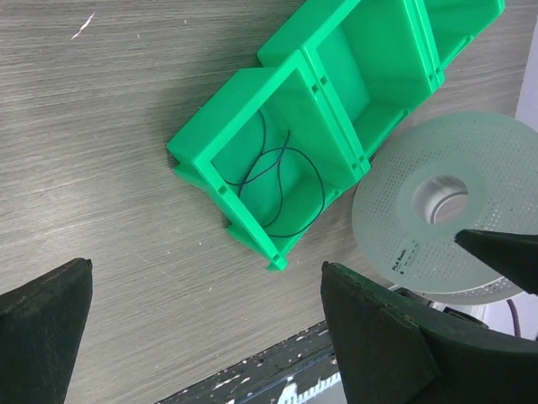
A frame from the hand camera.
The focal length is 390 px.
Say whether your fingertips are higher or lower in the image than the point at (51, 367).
Higher.
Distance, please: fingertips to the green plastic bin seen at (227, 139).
15.1 centimeters.
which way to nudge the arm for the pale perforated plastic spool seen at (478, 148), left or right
Right.
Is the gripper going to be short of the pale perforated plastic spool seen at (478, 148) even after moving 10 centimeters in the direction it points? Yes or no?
Yes.
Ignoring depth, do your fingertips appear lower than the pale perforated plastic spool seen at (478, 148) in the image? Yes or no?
Yes.
